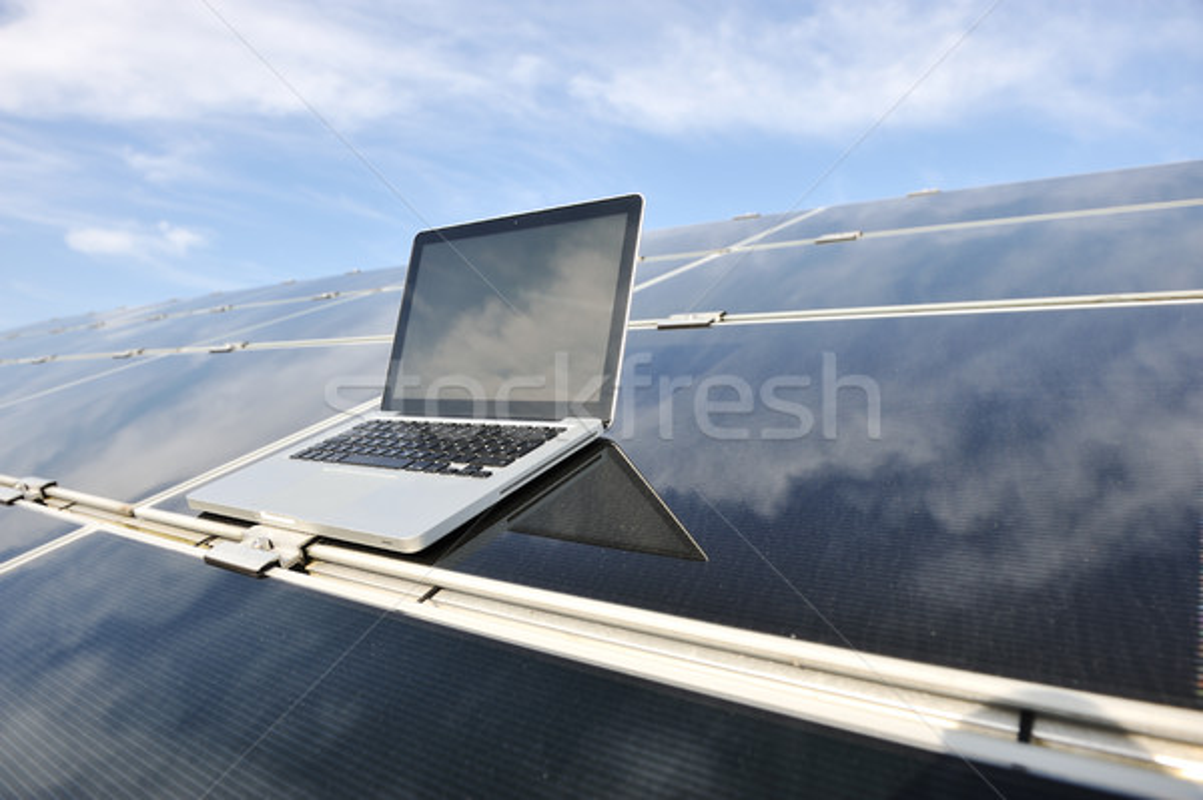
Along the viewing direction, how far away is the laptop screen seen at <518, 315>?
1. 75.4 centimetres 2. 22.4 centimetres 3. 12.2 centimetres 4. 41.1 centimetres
1
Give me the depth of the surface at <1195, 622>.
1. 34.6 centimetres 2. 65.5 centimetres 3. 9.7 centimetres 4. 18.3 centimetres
1
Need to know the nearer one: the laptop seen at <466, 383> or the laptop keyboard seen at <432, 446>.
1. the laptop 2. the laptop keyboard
2
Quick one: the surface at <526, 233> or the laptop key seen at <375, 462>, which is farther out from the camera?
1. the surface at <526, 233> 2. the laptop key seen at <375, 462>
1
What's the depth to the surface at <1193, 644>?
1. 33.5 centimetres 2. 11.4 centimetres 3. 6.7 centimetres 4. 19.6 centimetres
1
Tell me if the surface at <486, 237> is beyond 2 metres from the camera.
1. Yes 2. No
2
